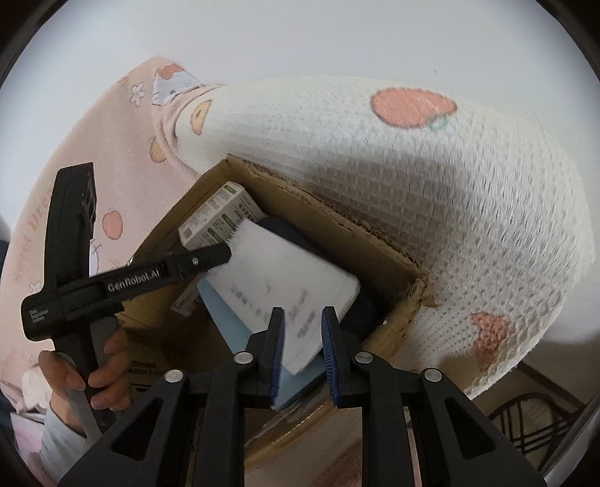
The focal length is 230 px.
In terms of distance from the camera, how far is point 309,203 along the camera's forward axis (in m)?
0.176

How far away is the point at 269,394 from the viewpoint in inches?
2.56

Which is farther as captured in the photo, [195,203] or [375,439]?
[195,203]

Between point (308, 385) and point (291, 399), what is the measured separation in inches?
0.76

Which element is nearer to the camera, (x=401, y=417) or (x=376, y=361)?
(x=401, y=417)

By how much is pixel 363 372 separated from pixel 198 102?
1.305 ft

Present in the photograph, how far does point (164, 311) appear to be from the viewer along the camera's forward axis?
0.262 m

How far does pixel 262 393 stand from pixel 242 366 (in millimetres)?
13

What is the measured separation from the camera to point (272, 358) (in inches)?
3.21

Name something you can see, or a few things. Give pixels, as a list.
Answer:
- pink sheet [93,157]
- notebook [284,277]
- box [390,244]

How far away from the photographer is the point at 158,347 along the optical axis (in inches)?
10.67

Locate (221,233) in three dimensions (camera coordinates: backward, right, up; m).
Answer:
(-0.238, -0.083, 0.020)

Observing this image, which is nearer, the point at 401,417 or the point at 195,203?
the point at 401,417

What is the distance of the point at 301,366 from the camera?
5.92 inches

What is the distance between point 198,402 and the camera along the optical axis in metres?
0.064

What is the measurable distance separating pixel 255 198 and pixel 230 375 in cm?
21.2

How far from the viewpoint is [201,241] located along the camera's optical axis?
0.229 meters

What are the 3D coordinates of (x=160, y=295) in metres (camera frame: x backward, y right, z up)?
(-0.250, -0.175, -0.054)
